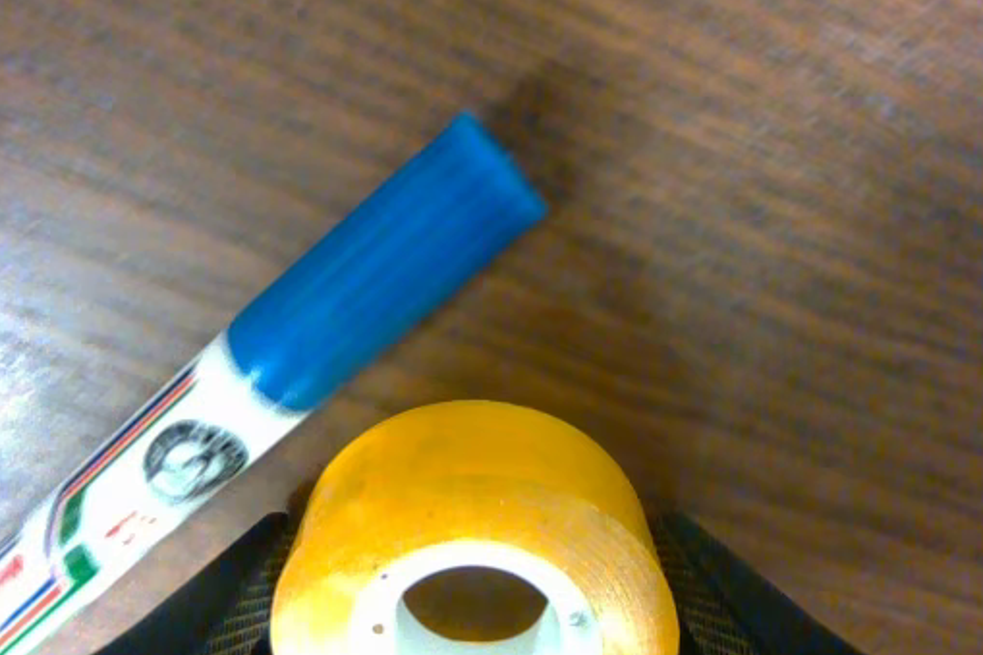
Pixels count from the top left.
Quick sanity check: is the blue-capped white marker at column 454, row 205 closer than 3 centimetres to the end effector tips?
No
The tape roll at column 472, row 493 relative to the end effector axis, up/down, as seen from the wrist camera? Tell me briefly.
2.3 centimetres up in the tool frame.
